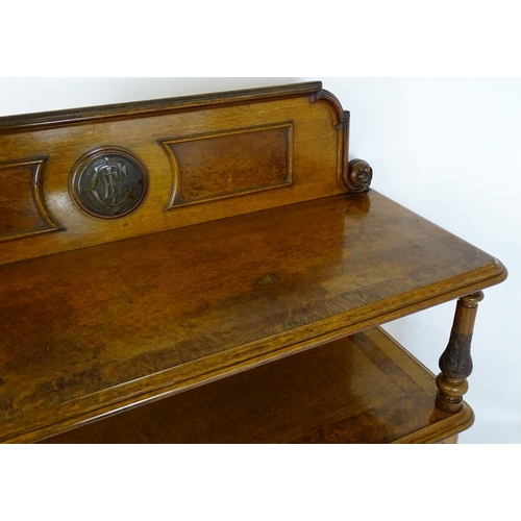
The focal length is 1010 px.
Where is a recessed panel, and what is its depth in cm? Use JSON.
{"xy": [230, 163], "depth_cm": 182.1}
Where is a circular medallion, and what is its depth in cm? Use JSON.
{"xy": [108, 182], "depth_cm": 173.0}
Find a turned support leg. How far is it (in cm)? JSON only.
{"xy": [457, 355], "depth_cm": 178.5}
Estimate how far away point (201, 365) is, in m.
1.49
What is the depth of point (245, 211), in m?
1.87
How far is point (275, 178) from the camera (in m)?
1.87
